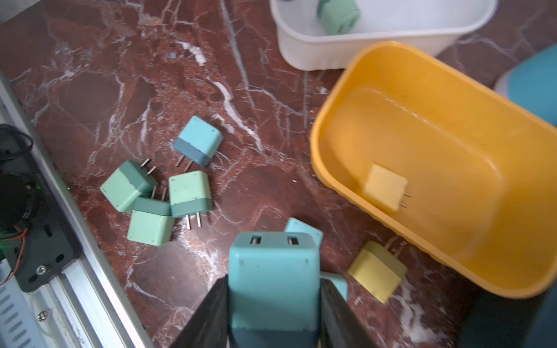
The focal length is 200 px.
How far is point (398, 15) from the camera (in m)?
0.281
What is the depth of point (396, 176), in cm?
21.9
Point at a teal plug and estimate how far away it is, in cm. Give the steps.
Pixel: (337, 12)
Edges: (317, 17), (359, 17)
Size in pixels = 359 - 317 = 42 px
Actual size ≈ 5.5 cm
Distance = focal length × actual size / size in pixels = 200 × 5.5 / 42 = 26.2 cm
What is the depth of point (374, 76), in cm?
24.1
